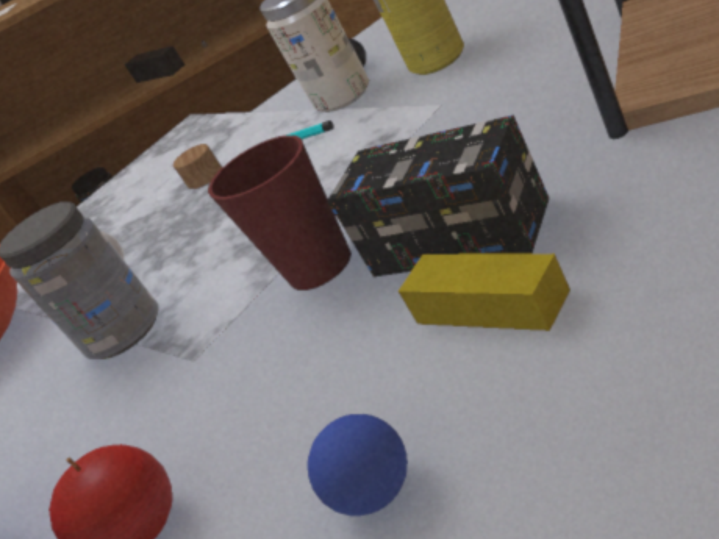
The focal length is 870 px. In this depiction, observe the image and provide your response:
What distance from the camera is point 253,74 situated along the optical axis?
198.8 centimetres

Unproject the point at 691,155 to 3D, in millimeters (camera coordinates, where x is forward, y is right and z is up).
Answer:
(573, 227, 78)

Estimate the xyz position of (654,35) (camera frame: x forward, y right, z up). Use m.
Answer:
(0.699, 0.246, 0.196)

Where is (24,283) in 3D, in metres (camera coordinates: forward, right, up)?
(0.692, -0.250, -0.010)

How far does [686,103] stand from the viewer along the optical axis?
1.990 feet

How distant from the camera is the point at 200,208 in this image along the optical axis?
0.892 meters

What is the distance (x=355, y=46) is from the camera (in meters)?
0.971

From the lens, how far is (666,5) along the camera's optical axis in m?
0.731

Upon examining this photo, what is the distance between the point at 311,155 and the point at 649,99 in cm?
35.9

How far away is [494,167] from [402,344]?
0.422ft

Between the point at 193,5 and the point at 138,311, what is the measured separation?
132.3cm

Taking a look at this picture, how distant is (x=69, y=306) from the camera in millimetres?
698

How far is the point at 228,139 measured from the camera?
1010 millimetres

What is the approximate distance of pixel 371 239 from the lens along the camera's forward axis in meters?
0.617

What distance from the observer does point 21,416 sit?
2.396ft

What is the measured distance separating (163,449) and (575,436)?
11.52 inches
